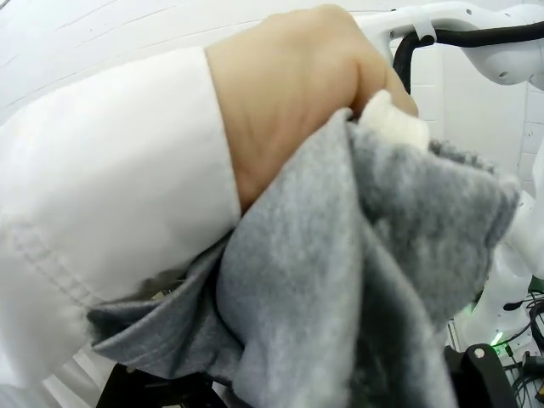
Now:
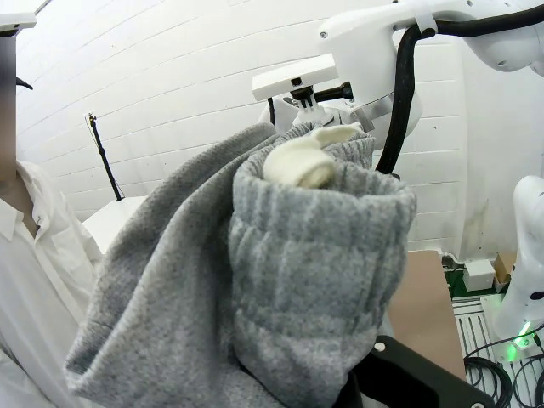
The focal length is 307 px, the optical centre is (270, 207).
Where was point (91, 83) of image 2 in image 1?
[65, 67]
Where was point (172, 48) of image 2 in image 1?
[149, 35]
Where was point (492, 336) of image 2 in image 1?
[462, 343]
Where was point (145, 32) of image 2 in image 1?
[124, 18]
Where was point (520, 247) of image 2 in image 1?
[495, 257]
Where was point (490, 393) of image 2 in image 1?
hidden
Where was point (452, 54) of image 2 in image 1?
[433, 60]
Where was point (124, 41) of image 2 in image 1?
[102, 25]
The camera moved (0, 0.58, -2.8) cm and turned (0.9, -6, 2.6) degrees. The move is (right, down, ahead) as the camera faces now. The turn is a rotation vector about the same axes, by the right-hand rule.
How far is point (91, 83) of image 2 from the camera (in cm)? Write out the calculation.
Same point in image 1: (65, 67)
Lens distortion: too large to triangulate
Depth ≈ 188.2 cm
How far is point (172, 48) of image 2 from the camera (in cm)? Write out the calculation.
Same point in image 1: (149, 35)
Lens distortion: too large to triangulate
Depth ≈ 166.8 cm
